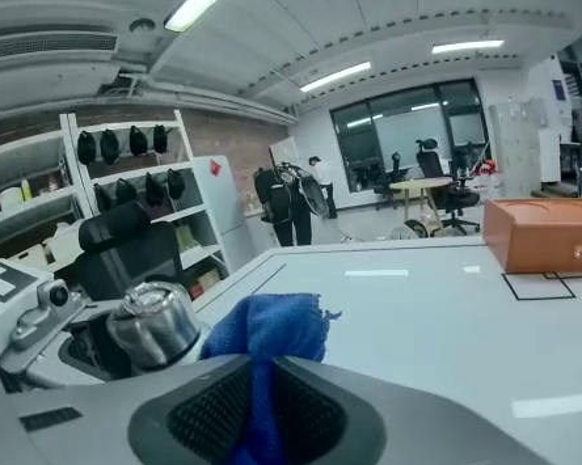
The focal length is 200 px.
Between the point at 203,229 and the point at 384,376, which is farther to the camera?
the point at 203,229

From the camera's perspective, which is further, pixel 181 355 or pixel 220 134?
pixel 220 134

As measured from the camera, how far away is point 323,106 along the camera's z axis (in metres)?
4.498

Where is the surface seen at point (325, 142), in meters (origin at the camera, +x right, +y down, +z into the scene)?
(0.876, -2.231, 4.775)

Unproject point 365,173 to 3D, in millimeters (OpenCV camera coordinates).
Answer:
(1763, -1414, 4629)

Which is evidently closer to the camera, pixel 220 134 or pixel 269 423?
pixel 269 423

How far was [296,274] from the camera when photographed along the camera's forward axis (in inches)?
15.68

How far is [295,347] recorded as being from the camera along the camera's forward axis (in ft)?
0.339

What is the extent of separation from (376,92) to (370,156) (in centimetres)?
146.0

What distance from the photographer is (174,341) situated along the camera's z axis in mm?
90

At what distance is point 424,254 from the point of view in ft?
1.102

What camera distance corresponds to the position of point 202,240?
77.39 inches

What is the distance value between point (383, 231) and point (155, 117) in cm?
364.0

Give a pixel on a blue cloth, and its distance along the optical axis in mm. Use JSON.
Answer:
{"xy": [268, 332], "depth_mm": 98}

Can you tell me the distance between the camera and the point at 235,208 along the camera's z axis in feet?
7.195

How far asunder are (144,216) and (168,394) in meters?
0.982

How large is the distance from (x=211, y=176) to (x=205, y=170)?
9.0 cm

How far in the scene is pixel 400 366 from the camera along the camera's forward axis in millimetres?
150
